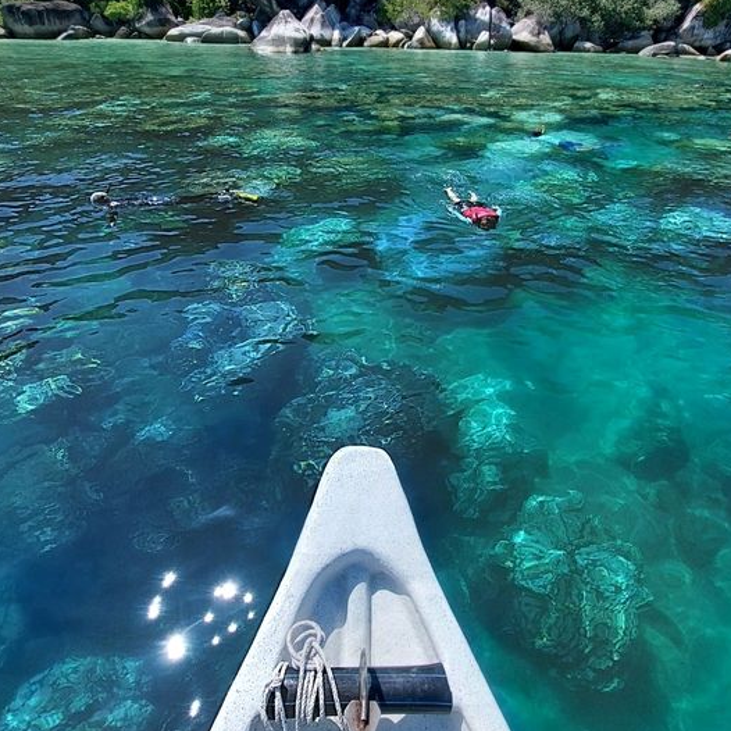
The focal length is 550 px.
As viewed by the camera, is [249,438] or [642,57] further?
[642,57]

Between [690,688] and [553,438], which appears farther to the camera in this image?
[553,438]

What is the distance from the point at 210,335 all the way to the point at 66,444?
2134mm

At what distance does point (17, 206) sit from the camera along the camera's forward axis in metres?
11.2

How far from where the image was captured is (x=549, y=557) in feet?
14.3

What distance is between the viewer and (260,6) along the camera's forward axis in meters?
44.8

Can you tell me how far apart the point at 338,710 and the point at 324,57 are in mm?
39251

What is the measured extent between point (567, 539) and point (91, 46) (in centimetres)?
4842

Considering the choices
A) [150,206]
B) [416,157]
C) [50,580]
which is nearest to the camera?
[50,580]

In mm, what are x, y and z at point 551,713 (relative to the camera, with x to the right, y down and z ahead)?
(1167, 2171, 3493)

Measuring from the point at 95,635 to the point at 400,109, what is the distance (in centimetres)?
2016

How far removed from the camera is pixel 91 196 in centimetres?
1171

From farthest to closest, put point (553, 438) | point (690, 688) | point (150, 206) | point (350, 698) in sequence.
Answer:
point (150, 206) > point (553, 438) > point (690, 688) > point (350, 698)

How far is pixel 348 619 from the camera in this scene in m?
3.46

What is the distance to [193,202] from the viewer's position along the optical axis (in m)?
11.4

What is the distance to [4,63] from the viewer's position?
30.4 m

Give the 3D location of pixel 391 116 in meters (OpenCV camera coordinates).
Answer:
(0.93, -8.90, 18.99)

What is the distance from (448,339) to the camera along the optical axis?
6983 mm

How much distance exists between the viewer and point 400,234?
1004 cm

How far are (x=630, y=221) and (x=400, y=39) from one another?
39334 millimetres

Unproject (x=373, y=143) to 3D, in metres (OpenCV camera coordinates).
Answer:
(0.23, -6.51, 15.69)

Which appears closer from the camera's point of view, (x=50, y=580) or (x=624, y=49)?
(x=50, y=580)

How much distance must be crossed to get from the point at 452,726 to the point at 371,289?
6.06 meters
